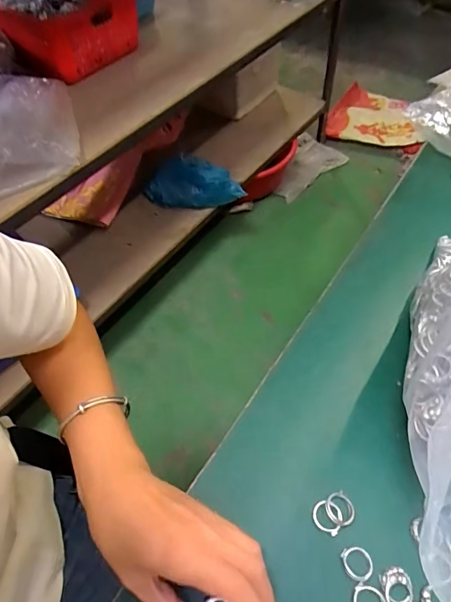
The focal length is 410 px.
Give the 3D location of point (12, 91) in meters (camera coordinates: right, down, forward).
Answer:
(-0.457, -0.451, 0.873)

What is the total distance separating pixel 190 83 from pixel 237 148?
0.56 meters

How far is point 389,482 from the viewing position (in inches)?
12.83

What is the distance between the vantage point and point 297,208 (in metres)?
1.44

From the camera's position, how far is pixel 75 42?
2.964 feet

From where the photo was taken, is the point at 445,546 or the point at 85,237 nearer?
the point at 445,546

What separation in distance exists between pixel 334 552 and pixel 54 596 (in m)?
0.27

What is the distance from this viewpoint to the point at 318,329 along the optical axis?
0.40 meters

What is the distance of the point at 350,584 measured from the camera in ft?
0.93

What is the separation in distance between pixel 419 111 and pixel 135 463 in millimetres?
534

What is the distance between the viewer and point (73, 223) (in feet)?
3.83

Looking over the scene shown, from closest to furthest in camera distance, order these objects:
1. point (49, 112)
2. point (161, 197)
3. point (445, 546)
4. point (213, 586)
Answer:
point (213, 586) < point (445, 546) < point (49, 112) < point (161, 197)

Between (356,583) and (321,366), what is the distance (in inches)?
6.58

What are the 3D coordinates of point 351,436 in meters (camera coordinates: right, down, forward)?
(0.108, 0.115, 0.347)

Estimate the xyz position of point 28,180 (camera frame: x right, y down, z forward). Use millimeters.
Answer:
(-357, -219, 738)

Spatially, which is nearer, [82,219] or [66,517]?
[66,517]

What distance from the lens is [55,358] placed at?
342 mm

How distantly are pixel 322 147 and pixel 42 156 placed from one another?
1.15 m

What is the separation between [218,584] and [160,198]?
1167 millimetres

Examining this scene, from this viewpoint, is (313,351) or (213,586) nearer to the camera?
(213,586)

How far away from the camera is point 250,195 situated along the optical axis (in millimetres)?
1400

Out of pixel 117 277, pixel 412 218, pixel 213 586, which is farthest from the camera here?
pixel 117 277

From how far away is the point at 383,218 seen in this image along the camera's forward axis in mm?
478
